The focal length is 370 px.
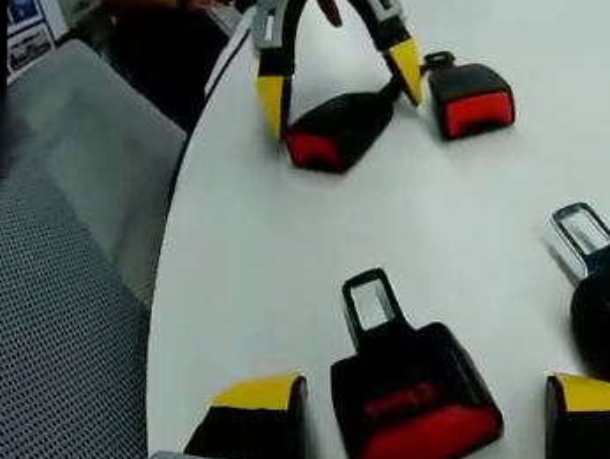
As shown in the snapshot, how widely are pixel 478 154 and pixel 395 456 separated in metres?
0.180

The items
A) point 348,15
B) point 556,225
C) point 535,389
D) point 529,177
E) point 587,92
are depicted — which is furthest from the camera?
point 348,15

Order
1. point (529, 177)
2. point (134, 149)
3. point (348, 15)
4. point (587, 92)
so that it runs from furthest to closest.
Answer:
point (348, 15) → point (134, 149) → point (587, 92) → point (529, 177)

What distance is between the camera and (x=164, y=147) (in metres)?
0.416

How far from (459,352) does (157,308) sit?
0.201m

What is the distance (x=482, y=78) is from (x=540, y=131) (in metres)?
0.054

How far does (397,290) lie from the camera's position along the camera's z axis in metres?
0.167

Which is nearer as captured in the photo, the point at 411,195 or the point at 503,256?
the point at 503,256

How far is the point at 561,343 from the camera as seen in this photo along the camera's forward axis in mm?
113

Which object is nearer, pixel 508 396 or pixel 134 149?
pixel 508 396

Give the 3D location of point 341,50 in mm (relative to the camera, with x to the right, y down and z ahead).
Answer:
(38, -244, 472)

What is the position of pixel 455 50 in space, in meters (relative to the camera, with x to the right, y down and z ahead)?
(0.147, -0.189, 0.335)

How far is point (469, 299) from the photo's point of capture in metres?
0.147

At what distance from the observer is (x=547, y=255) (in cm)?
14.1

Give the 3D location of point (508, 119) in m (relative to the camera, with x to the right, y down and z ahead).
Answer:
(0.127, -0.072, 0.206)

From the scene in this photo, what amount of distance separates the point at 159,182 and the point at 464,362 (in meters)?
0.372

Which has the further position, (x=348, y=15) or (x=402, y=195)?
(x=348, y=15)

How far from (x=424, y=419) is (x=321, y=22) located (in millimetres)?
747

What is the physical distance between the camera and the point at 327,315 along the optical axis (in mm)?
176

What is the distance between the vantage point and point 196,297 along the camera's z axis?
22.8 cm

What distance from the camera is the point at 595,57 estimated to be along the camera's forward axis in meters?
0.235

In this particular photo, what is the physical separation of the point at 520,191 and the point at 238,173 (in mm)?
225

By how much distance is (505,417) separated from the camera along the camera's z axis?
107 millimetres
